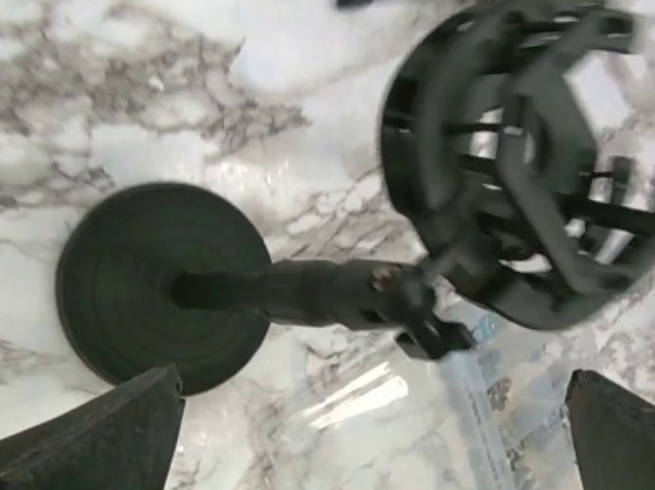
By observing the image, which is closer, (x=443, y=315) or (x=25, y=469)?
(x=25, y=469)

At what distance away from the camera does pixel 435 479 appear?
44.3 cm

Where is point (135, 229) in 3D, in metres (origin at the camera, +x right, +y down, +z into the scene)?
(-0.091, -0.007, 0.324)

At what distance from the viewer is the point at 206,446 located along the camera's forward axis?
1.155ft

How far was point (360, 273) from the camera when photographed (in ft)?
0.674

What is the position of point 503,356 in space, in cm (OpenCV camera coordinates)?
(13.5, 8.6, 48.2)

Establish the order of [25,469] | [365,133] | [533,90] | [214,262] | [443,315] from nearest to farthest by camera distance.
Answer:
[25,469] < [533,90] < [214,262] < [365,133] < [443,315]

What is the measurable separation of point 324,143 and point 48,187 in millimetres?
157

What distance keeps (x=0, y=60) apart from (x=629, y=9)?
0.540 meters

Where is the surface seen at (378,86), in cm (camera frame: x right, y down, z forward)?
(3.4, -10.2, 42.9)

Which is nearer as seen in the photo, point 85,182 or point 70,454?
point 70,454

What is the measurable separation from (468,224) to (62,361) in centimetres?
21.8

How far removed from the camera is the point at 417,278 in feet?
0.631

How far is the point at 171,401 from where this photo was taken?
0.487ft

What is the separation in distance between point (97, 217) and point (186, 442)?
0.125 meters

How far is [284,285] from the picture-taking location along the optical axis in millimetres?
235

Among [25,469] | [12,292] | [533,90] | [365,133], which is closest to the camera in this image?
[25,469]

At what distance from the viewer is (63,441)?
103 millimetres

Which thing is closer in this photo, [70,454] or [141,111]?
[70,454]

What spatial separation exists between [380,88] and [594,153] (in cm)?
21.3

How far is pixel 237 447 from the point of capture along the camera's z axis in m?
0.362

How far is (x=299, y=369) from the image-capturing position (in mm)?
386

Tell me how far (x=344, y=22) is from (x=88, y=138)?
6.89 inches
